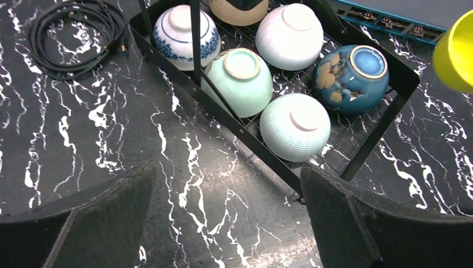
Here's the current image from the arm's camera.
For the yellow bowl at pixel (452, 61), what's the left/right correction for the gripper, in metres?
0.279 m to the right
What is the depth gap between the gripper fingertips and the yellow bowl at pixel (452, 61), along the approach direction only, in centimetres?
18.2 cm
